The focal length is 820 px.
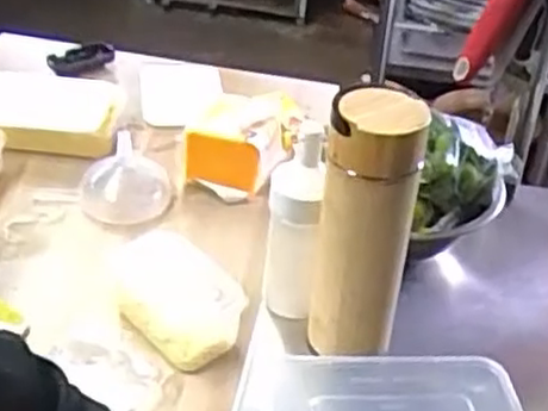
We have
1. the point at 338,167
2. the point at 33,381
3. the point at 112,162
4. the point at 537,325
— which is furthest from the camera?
the point at 112,162

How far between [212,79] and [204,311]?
64.5 centimetres

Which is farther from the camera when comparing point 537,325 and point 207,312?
point 207,312

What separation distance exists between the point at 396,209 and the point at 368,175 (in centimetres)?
3.5

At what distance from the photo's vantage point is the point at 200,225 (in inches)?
44.03

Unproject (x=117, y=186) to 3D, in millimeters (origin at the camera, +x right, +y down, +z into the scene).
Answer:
(-203, -25, 1070)

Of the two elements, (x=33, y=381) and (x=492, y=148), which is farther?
(x=492, y=148)

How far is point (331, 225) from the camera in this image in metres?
0.622

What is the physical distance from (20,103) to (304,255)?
835 millimetres

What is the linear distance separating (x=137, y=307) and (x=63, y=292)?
123 millimetres

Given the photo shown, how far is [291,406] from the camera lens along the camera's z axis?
590mm

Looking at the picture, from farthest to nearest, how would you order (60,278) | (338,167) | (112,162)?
(112,162) > (60,278) > (338,167)

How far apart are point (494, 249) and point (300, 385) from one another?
1.280 feet

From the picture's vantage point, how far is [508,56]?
733 millimetres

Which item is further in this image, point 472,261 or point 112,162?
point 112,162

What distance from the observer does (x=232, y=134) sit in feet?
3.614

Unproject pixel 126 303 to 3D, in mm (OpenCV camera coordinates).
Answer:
(-160, 106, 903)

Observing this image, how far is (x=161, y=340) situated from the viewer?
868 mm

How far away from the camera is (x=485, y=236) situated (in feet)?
2.949

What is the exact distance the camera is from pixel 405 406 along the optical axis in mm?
570

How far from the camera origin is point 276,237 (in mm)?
668

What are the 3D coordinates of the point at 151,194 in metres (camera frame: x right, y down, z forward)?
(-0.160, -0.014, 1.082)

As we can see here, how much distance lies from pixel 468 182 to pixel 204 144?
436 mm
